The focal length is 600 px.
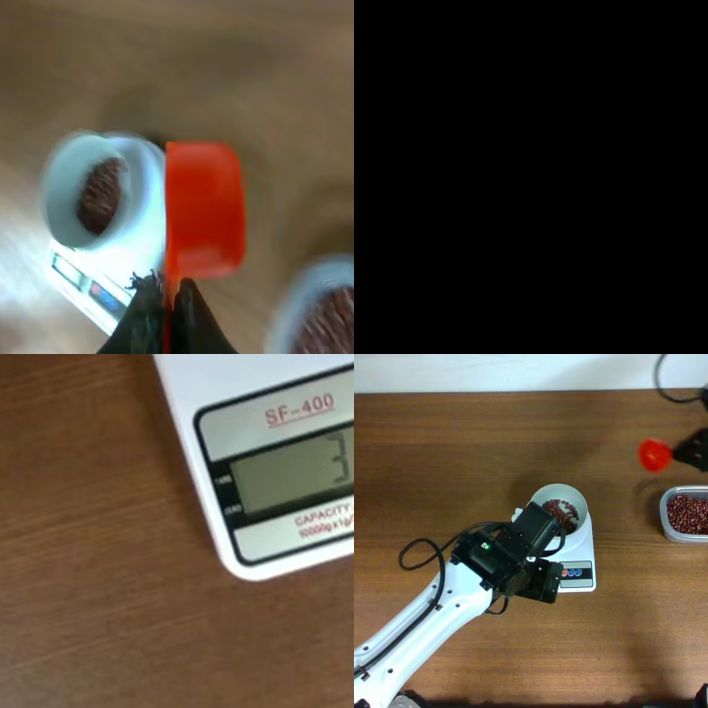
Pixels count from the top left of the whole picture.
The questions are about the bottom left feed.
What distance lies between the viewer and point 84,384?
0.220 m

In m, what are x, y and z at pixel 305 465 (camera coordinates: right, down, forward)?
(0.043, -0.022, 0.195)

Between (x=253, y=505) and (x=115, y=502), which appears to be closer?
(x=253, y=505)

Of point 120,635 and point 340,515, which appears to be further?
point 120,635

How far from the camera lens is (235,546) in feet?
0.672

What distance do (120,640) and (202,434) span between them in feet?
0.285

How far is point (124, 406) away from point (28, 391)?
0.033m

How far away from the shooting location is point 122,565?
0.228 metres

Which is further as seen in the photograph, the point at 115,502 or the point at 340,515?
the point at 115,502

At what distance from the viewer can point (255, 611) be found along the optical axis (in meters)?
0.225

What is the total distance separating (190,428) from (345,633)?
97 mm

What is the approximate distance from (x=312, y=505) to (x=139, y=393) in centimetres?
7.3

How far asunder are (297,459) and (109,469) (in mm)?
69

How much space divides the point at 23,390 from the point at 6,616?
0.273ft

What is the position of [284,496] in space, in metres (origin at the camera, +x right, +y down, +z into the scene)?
(0.036, -0.011, 0.199)

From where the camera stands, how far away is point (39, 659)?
23.9 centimetres

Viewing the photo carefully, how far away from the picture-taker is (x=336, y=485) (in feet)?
0.643

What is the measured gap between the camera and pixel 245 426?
194 mm

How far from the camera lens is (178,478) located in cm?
22.1

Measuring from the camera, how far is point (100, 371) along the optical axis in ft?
0.717

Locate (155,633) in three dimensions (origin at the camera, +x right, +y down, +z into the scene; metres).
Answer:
(-0.007, 0.039, 0.231)
